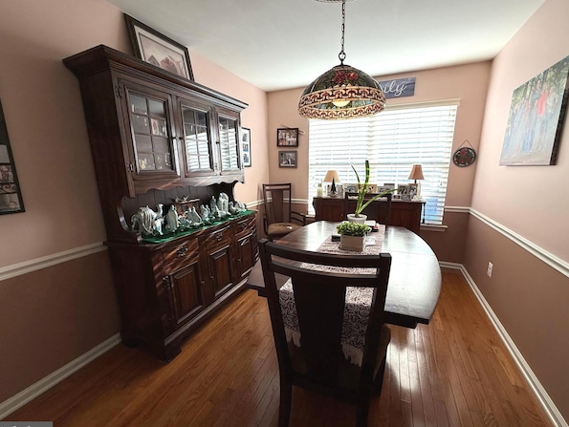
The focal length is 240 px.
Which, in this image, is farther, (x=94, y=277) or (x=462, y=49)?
(x=462, y=49)

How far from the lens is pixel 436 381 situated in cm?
155

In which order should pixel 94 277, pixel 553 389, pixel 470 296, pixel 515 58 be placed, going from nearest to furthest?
pixel 553 389 < pixel 94 277 < pixel 515 58 < pixel 470 296

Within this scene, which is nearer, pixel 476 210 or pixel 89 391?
pixel 89 391

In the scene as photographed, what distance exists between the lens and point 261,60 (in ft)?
8.75

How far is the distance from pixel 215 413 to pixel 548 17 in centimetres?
342

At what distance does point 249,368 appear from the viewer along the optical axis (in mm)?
1680

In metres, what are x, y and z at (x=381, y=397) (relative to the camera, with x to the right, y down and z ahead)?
(0.59, 1.13, 1.45)

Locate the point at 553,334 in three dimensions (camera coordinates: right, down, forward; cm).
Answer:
(156, 70, 138)

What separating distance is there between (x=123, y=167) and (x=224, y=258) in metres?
1.16

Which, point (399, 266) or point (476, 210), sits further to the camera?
point (476, 210)

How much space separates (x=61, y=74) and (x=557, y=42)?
10.6 feet

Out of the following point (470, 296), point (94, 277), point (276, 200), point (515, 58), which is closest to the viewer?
point (94, 277)

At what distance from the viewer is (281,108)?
3793 millimetres

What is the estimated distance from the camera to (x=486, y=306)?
7.46 ft

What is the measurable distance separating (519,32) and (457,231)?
2.11 metres

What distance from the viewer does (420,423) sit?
129 cm

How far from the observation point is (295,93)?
3.66 meters

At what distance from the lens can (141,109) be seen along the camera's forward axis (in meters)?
1.64

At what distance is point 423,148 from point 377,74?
3.74 ft

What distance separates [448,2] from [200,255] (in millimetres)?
2685

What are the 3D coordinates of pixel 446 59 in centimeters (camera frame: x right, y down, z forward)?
(182, -173, 272)

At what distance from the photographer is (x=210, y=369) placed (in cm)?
168
